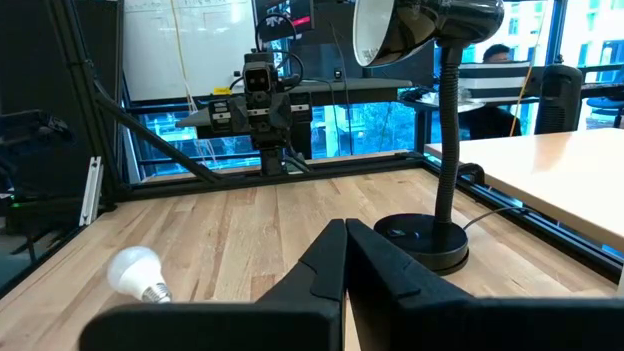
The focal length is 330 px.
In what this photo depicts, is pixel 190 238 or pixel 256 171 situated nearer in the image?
pixel 190 238

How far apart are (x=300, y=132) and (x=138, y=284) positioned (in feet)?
2.554

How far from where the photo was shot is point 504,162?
88.1 cm

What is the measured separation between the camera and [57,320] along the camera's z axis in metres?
0.368

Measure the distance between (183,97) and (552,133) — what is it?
300.6 cm

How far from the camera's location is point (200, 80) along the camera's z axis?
10.374ft

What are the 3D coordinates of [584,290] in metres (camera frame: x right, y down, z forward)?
(0.301, 0.127, 0.349)

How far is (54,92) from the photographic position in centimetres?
220.9

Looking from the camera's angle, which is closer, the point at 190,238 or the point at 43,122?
the point at 190,238

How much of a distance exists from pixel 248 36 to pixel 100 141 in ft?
8.890

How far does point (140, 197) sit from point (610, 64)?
16.660 ft

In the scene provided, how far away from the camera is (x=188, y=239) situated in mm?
535

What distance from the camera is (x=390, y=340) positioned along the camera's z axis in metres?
0.060

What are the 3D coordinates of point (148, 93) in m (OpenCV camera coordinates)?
(-1.601, -0.803, 3.175)

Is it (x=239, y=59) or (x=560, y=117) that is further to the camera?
(x=239, y=59)

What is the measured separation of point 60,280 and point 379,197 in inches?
21.11

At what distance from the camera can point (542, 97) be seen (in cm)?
131.9

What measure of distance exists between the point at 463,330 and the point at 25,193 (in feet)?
3.201

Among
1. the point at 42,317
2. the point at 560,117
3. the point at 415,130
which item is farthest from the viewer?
the point at 415,130

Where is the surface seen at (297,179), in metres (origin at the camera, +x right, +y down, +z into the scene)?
(-0.035, 0.010, 0.778)

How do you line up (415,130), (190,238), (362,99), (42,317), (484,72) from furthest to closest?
(415,130)
(484,72)
(362,99)
(190,238)
(42,317)

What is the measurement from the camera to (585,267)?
0.387 meters

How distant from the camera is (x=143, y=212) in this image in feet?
2.167
